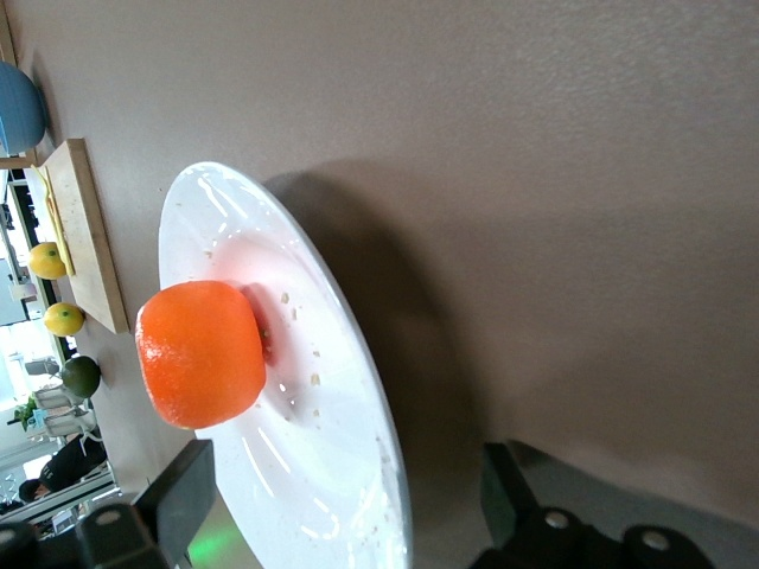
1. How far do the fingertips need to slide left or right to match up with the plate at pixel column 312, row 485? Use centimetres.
About 2.4 cm left.
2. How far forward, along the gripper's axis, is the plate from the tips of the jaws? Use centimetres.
Still 6.1 cm.
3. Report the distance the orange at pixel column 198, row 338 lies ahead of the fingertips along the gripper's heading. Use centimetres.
Roughly 4.7 cm.
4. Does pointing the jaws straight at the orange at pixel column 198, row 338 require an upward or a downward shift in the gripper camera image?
Needs to go up.
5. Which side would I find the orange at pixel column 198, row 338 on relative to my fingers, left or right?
I'd say left.
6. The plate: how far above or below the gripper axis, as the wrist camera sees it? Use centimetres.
Moving 4.8 cm down aligns it.
